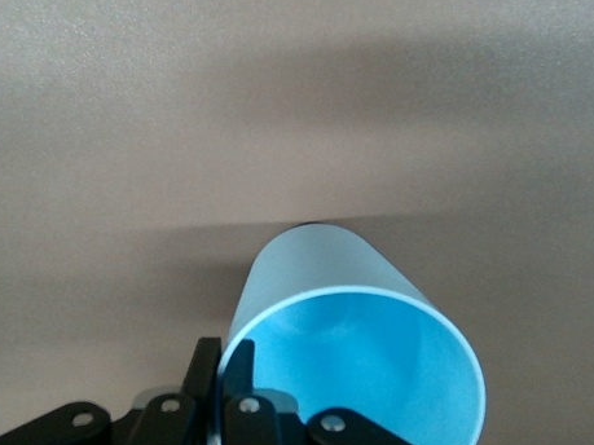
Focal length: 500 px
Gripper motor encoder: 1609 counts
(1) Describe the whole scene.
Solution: A black gripper at the bottom of the view has one finger inside a light blue, open-topped container and another outside it. The container appears empty and is set against a plain grey-beige surface. Soft shadows fall across the surface behind it.
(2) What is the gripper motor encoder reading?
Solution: The gripper motor encoder reads 1609 counts.
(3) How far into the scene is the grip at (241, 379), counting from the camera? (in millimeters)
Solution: ~136 mm.
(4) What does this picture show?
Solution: It shows a black gripper with its fingers on either side of the wall of a light blue cup, in front of a plain greyish surface.
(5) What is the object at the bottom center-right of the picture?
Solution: A light blue cup.
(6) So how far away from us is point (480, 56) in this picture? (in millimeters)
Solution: ~192 mm.
